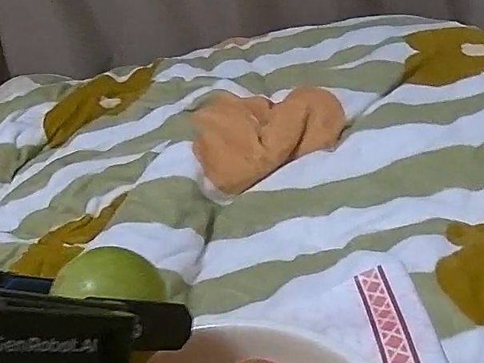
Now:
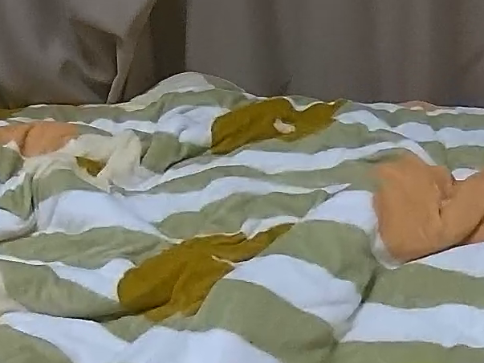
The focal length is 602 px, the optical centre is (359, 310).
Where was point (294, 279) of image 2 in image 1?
[138, 242]
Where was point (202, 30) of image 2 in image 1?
[16, 34]
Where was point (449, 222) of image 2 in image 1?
[270, 145]
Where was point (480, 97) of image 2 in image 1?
[293, 15]
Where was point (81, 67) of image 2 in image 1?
out of view
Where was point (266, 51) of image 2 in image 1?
[80, 35]
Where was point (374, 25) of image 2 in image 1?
out of view
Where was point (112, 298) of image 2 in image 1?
out of view
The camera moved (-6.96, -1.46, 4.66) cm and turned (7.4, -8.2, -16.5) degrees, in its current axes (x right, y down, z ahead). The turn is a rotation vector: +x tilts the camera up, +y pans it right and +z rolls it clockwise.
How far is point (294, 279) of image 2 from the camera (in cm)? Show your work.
Match in image 1: (138, 242)
Lens distortion: too large to triangulate
Depth ≈ 63.8 cm
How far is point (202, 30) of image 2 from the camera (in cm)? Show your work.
Match in image 1: (16, 34)
Lens distortion: too large to triangulate
Depth ≈ 118.9 cm
